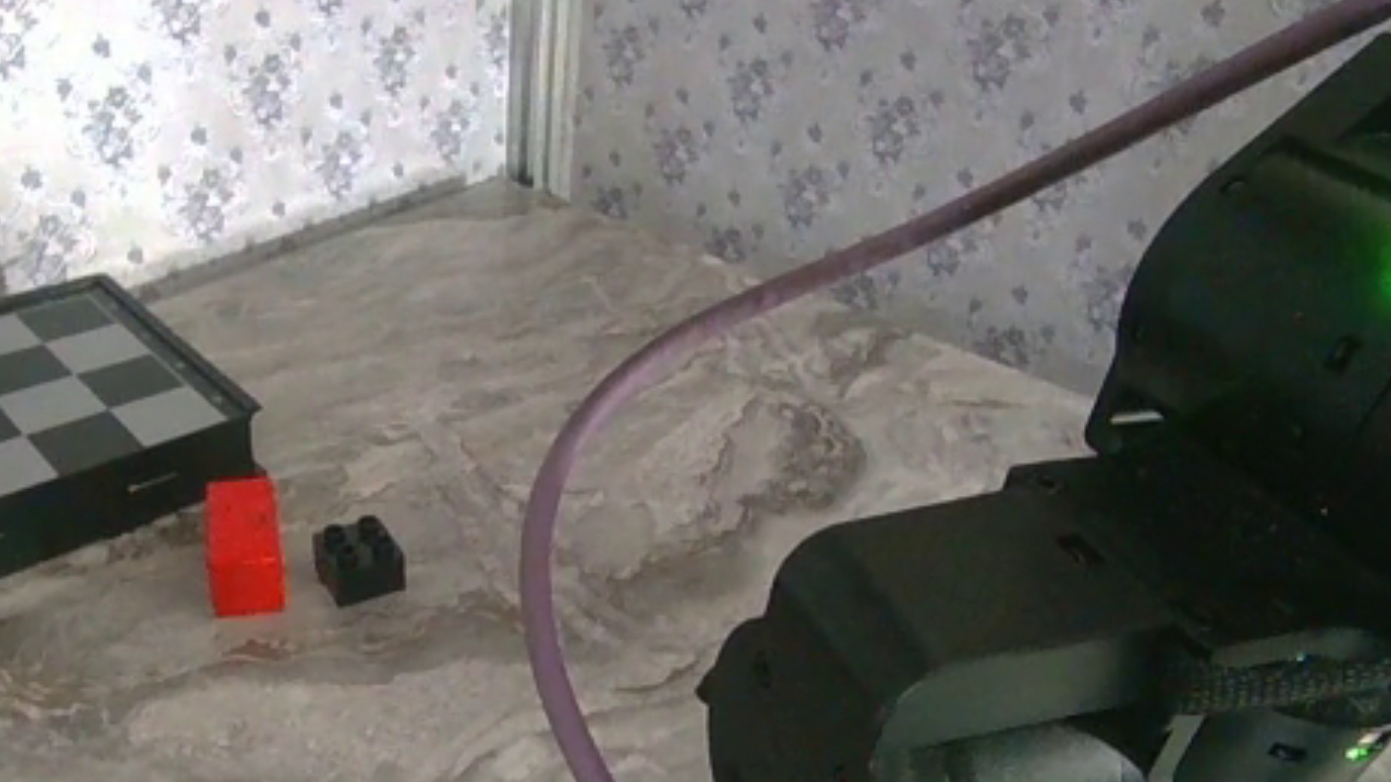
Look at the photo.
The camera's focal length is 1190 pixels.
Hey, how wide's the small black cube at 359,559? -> 1.5 inches
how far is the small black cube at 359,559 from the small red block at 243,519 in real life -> 2.0 inches
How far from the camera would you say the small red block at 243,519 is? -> 20.1 inches
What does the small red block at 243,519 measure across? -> 1.2 inches
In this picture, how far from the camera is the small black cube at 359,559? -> 20.2 inches
